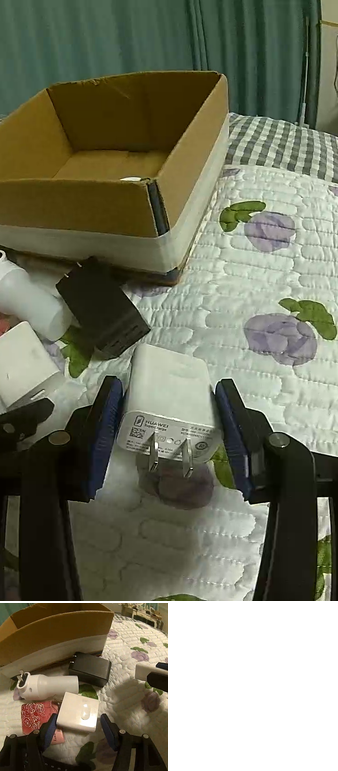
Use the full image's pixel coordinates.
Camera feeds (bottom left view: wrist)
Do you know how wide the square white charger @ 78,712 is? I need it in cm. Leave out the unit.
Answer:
4.8
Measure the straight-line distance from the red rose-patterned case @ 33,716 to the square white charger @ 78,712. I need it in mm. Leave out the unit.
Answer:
71
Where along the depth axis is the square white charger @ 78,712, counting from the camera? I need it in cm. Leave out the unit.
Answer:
10.5
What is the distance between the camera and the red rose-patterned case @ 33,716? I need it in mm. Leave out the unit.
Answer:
116
